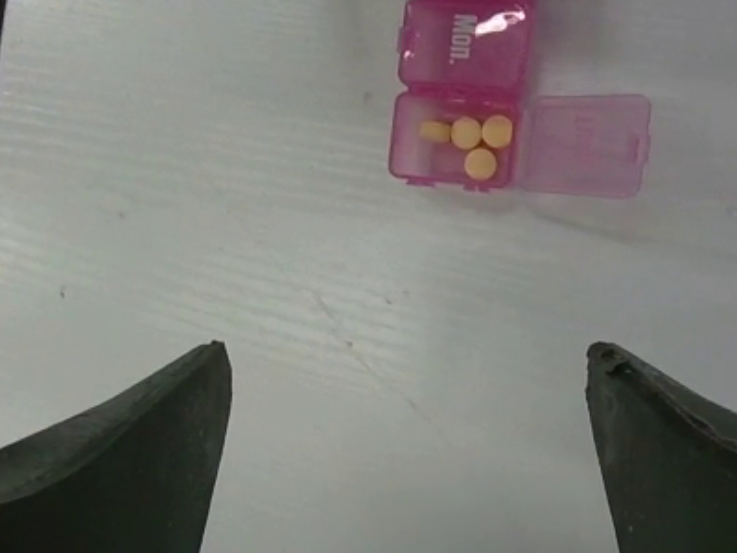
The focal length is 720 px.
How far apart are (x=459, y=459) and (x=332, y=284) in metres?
0.07

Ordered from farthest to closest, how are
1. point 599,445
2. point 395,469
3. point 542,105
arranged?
point 395,469
point 542,105
point 599,445

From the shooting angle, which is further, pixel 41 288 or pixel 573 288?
pixel 41 288

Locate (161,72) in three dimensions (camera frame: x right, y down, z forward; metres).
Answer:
(-0.075, -0.074, 0.266)

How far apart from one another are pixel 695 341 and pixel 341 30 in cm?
15.5

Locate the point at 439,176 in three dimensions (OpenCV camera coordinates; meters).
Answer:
(0.022, -0.031, 0.219)

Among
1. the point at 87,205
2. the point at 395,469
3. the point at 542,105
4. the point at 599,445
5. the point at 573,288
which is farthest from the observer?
the point at 87,205

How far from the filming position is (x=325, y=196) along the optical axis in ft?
0.82

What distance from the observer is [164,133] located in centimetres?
26.7

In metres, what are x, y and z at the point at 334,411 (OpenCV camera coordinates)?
(-0.012, 0.048, 0.254)

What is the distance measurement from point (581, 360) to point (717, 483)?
0.484 feet

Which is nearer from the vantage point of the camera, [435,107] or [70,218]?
[435,107]

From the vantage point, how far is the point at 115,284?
0.28m

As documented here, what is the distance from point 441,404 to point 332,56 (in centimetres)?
12.4

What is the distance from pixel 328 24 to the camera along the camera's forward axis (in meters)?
0.25

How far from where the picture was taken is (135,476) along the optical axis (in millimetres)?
101

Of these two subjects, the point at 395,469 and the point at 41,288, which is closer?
the point at 395,469

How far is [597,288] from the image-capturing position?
0.23 metres

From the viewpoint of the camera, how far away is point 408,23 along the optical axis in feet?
0.71

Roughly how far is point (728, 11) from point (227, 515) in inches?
9.46

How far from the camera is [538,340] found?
0.764 ft

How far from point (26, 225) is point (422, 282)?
0.519ft

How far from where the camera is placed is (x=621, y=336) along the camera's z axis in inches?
8.87
